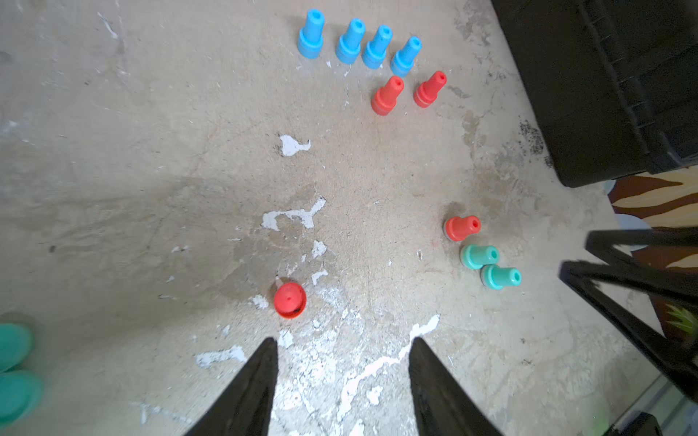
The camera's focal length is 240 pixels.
**Question:** what is distance of the short red stamp at x=462, y=227 to the camera
**Answer:** 25.9cm

**Question:** will need to grip the loose red cap at x=289, y=300, how wide is it
**Answer:** 2.7cm

**Question:** How far are the loose red cap at x=289, y=300 and the short red stamp at x=462, y=227 from each other?
**Answer:** 18.7cm

